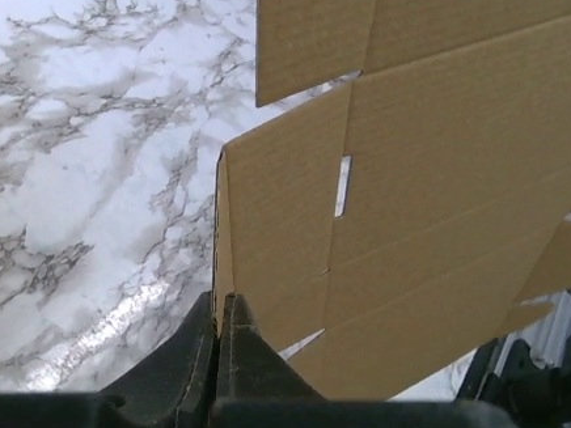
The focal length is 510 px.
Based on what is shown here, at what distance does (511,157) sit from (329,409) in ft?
0.74

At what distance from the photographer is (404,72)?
16.5 centimetres

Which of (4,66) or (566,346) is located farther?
(566,346)

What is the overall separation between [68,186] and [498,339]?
581 mm

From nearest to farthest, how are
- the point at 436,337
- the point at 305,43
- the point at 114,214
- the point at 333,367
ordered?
the point at 305,43 < the point at 333,367 < the point at 436,337 < the point at 114,214

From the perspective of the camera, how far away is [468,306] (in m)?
0.33

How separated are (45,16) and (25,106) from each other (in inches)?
5.22

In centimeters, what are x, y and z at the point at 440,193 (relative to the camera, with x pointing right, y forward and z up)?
(6.5, 22.3, 0.9)

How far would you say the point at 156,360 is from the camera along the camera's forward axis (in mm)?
91

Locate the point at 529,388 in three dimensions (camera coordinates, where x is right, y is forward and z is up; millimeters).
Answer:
(290, 622, -208)

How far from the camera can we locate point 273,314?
0.686 feet

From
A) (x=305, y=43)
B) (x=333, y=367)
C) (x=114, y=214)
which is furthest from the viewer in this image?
(x=114, y=214)

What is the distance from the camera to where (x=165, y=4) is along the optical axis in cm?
66.5

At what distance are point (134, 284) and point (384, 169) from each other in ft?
1.02

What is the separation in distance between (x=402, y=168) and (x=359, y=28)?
67 millimetres

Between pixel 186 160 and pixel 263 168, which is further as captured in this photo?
pixel 186 160

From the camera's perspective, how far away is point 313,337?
0.807 feet

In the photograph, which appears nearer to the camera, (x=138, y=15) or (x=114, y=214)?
(x=114, y=214)

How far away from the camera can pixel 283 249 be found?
0.18m

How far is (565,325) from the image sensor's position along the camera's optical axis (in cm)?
82.0

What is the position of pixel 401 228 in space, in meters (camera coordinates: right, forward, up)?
(0.049, 0.225, -0.006)

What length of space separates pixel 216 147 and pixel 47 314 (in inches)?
10.85

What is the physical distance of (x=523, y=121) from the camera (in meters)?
0.22
